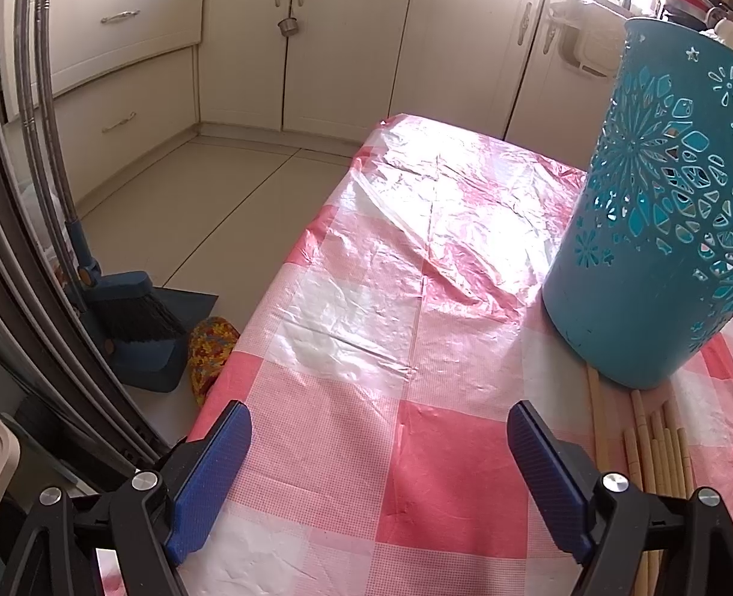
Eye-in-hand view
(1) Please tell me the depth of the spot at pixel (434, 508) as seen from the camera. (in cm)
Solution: 10.8 centimeters
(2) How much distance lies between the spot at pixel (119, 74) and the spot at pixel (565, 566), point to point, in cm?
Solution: 124.8 centimeters
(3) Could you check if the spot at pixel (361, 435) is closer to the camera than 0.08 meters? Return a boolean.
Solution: false
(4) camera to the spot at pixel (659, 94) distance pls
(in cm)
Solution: 9.0 centimeters
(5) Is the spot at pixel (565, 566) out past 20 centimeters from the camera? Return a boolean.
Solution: false
